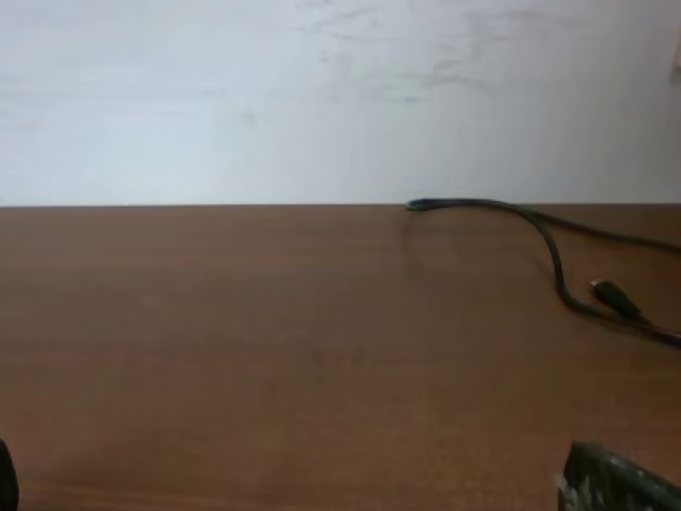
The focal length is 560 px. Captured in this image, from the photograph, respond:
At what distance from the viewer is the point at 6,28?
53.5 centimetres

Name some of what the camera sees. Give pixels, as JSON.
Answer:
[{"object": "cables", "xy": [614, 298]}]

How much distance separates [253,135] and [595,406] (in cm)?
40.7

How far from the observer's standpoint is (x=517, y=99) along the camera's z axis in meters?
0.58

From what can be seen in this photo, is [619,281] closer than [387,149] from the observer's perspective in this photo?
Yes

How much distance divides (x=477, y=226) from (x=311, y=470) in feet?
1.13

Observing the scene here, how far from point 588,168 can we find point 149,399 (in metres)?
0.50

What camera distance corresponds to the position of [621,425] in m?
0.34

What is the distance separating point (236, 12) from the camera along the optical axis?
535 mm

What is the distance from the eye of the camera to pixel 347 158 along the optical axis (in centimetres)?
60.8

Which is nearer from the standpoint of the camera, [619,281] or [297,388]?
[297,388]

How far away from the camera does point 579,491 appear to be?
92mm

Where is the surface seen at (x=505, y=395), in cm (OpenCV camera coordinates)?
(10.3, 8.8, 36.3)

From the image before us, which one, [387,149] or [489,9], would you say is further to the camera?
[387,149]

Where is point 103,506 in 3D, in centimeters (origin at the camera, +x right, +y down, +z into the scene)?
(-12.4, 13.2, 28.2)

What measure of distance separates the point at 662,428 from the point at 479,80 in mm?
361

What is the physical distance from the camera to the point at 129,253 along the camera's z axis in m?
0.52

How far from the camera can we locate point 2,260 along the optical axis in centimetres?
51.2
